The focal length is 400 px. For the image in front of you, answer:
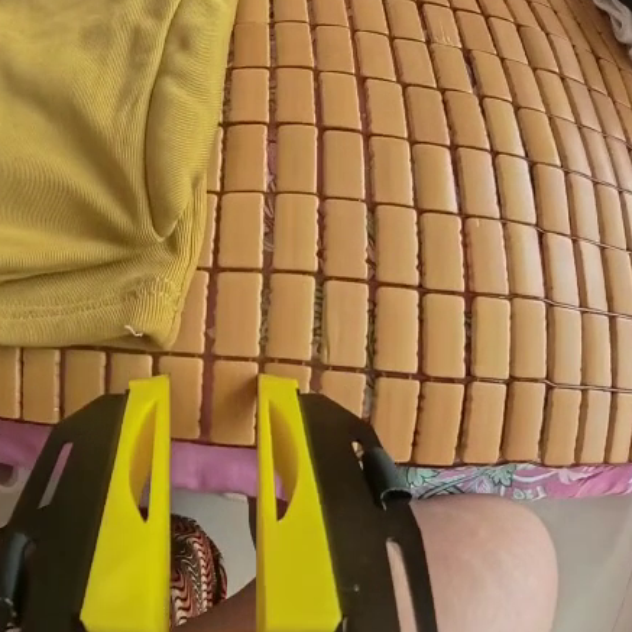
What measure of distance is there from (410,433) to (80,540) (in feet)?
0.51

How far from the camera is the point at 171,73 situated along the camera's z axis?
16.8 cm

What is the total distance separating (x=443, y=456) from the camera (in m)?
0.18

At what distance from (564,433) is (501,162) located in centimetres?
14.6

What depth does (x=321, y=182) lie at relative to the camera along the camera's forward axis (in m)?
0.20

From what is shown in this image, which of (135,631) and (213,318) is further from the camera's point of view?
(213,318)

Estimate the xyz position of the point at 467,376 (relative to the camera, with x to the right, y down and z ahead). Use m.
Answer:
(0.075, 0.027, 0.193)

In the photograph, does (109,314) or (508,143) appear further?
(508,143)

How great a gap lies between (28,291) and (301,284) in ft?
0.45

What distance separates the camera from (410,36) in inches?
9.05

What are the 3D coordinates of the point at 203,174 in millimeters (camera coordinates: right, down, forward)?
(-51, -69, 185)

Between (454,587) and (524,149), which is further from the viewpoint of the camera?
(524,149)

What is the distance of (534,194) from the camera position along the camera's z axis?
0.719ft

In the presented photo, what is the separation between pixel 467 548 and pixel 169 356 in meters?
0.17

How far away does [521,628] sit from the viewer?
0.14 meters

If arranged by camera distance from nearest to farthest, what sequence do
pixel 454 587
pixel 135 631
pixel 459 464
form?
pixel 135 631
pixel 454 587
pixel 459 464

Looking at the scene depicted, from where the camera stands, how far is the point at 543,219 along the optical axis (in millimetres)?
214

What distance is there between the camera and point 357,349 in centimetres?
18.7

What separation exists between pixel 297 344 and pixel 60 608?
0.15 metres

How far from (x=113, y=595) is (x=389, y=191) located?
0.20 meters

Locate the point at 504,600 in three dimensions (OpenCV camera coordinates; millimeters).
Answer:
(94, 122, 149)

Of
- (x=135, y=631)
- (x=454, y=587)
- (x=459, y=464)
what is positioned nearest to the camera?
(x=135, y=631)

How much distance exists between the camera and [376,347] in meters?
0.19
